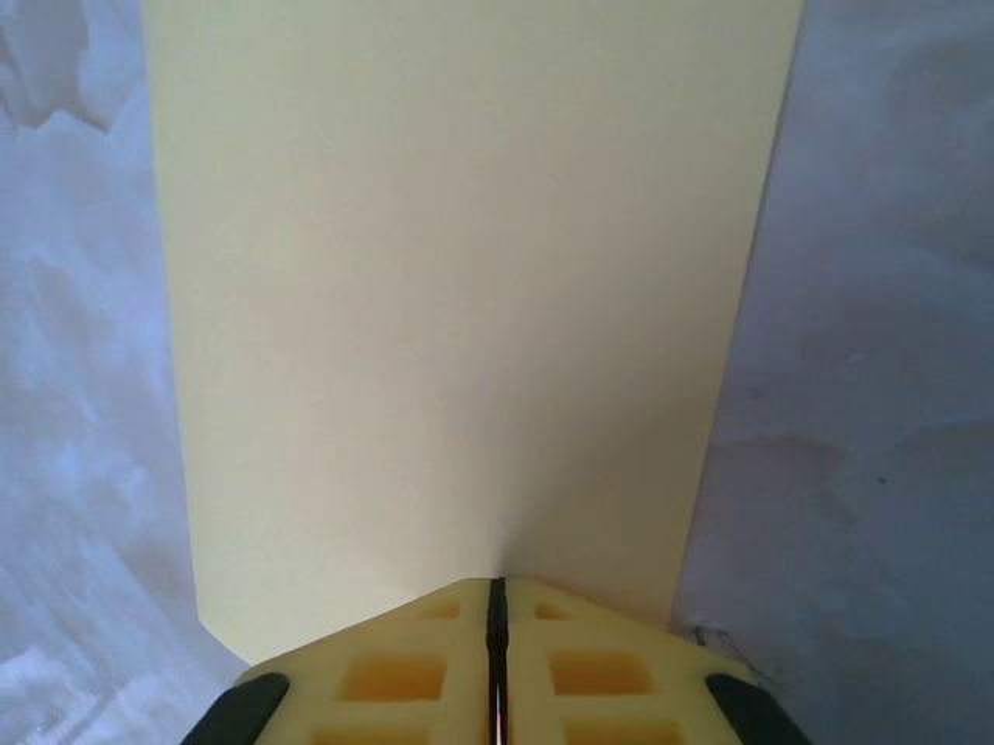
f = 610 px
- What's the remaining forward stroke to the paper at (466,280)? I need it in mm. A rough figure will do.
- 13 mm
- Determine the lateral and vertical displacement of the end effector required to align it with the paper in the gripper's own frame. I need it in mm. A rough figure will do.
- Left 5 mm / up 48 mm
